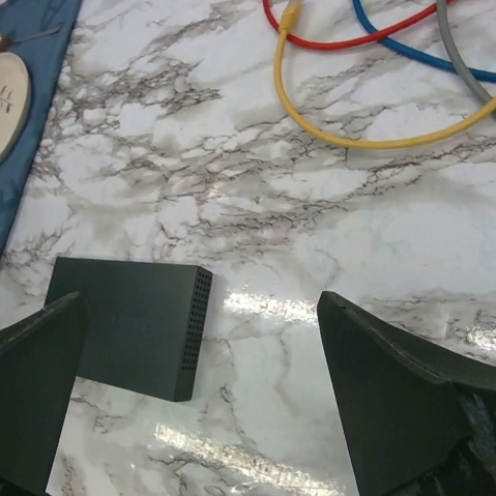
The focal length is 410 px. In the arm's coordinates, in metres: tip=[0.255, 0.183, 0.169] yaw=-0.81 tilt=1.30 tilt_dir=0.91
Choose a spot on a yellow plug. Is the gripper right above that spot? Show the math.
Yellow plug: pixel (291, 15)
Going straight down, the gripper lands at: (313, 354)
Offset right in the image ≈ 0.019 m, ignoring height (the point only appears left of the landing spot because of the viewpoint)
Offset up in the image ≈ 0.278 m
Image right, in the arm's axes = (cos(yaw), sin(yaw)) = (cos(-0.81), sin(-0.81)) = (0.689, -0.724)
Image up, in the arm's axes = (-sin(yaw), cos(yaw)) = (0.724, 0.689)
Move = offset right · image right + offset up · image up = 0.019 · (0.689, -0.724) + 0.278 · (0.724, 0.689) = (0.214, 0.178) m
New position = tip + move = (0.255, 0.183) + (0.214, 0.178) = (0.469, 0.361) m
Length of the move = √(0.214² + 0.178²) = 0.278 m
Lined up (within 0.02 m)? 0.278 ≥ 0.02, so no
